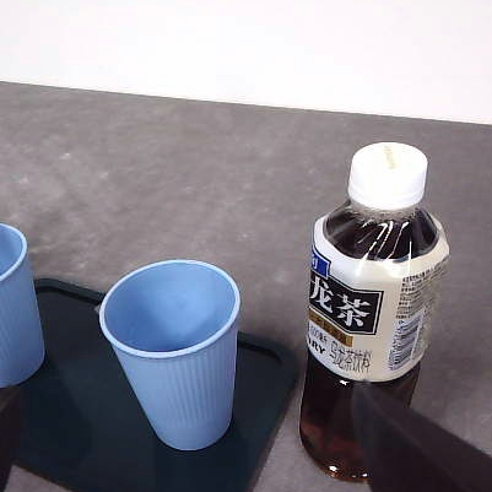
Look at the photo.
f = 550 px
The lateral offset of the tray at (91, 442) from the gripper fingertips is 7 centimetres left.
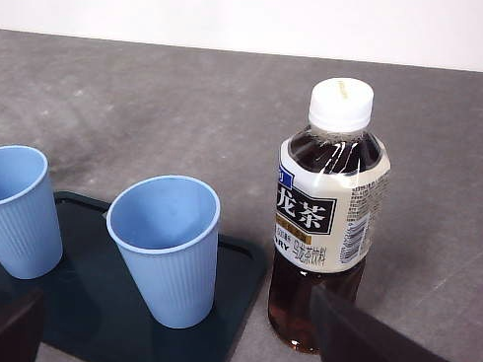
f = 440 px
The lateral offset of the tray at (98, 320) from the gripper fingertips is 7 centimetres left.
